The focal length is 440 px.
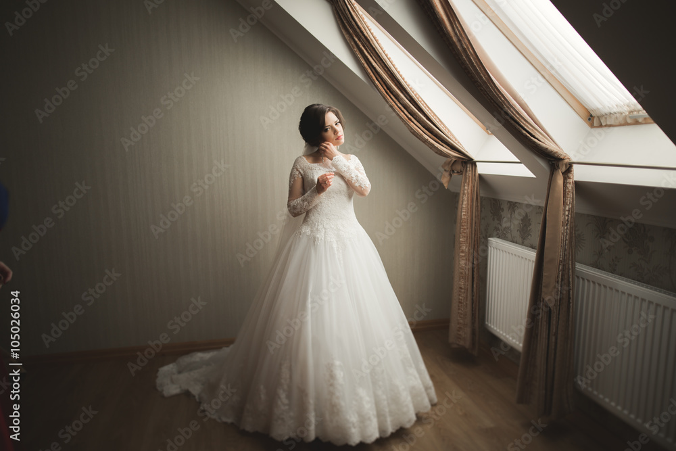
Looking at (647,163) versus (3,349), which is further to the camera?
(3,349)

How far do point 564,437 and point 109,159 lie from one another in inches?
117

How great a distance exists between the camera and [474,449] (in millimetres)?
2010

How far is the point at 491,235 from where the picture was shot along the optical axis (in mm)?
2918

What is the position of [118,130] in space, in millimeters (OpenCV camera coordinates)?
(-1377, -598, 2760)

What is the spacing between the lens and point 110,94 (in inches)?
107

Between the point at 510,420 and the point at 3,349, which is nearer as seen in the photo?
the point at 510,420

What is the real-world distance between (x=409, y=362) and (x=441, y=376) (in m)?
0.61

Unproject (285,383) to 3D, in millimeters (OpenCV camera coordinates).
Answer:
(-238, 719, 2000)

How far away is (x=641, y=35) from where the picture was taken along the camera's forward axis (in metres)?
1.04

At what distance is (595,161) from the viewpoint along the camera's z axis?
6.48 feet

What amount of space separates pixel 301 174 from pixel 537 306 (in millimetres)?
1308

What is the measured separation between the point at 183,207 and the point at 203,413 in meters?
1.29

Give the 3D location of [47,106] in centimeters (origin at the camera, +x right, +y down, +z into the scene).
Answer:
(-176, -72, 267)

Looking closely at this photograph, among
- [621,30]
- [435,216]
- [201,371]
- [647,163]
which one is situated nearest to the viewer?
[621,30]

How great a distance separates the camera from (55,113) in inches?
106

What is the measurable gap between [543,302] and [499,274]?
2.23 ft

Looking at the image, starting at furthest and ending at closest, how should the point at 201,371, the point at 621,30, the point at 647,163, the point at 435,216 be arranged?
the point at 435,216
the point at 201,371
the point at 647,163
the point at 621,30

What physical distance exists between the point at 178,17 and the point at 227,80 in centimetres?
47

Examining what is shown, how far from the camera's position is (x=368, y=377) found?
2.01 meters

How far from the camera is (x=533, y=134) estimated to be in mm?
1879

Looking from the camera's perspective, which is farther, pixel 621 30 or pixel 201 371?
pixel 201 371

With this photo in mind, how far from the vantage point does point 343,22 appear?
94.3 inches
